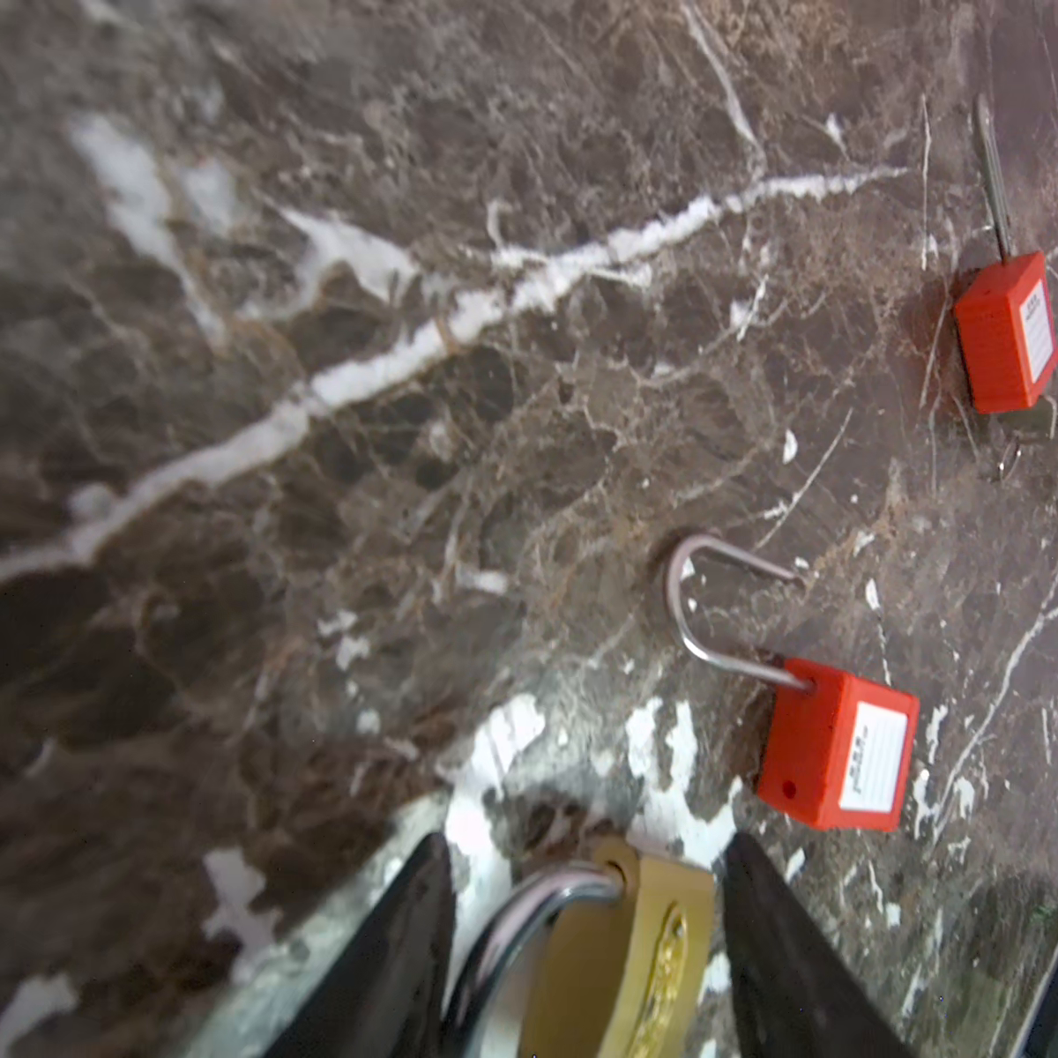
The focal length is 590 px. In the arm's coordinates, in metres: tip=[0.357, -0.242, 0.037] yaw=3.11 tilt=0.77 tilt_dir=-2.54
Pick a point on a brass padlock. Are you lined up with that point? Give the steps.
Brass padlock: pixel (611, 1004)
Spot straight below the gripper: (491, 802)
Gap right in the image ≈ 0.015 m
Gap up in the image ≈ -0.036 m
Image right, in the arm's axes = (cos(yaw), sin(yaw)) = (cos(3.11), sin(3.11)) = (-1.000, 0.032)
Image up, in the arm's axes = (-sin(yaw), cos(yaw)) = (-0.032, -1.000)
Move = gap right · image right + gap up · image up = 0.015 · (-1.000, 0.032) + (-0.036) · (-0.032, -1.000) = (-0.014, 0.036) m
Target = tip + move = (0.357, -0.242) + (-0.014, 0.036) = (0.343, -0.206) m
Distance to move = √((-0.014)² + 0.036²) = 0.039 m
Lined up (within 0.02 m)? 0.039 ≥ 0.02, so no
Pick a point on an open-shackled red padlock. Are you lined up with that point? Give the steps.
Open-shackled red padlock: pixel (840, 743)
Spot straight below the gripper: (491, 802)
Gap right in the image ≈ 0.092 m
Gap up in the image ≈ -0.006 m (measured parallel to the ground, though from here the point appears above the landing spot)
Image right, in the arm's axes = (cos(yaw), sin(yaw)) = (cos(3.11), sin(3.11)) = (-1.000, 0.032)
Image up, in the arm's axes = (-sin(yaw), cos(yaw)) = (-0.032, -1.000)
Move = gap right · image right + gap up · image up = 0.092 · (-1.000, 0.032) + (-0.006) · (-0.032, -1.000) = (-0.092, 0.009) m
Target = tip + move = (0.357, -0.242) + (-0.092, 0.009) = (0.265, -0.233) m
Distance to move = √((-0.092)² + 0.009²) = 0.092 m
Lined up (within 0.02 m)? 0.092 ≥ 0.02, so no
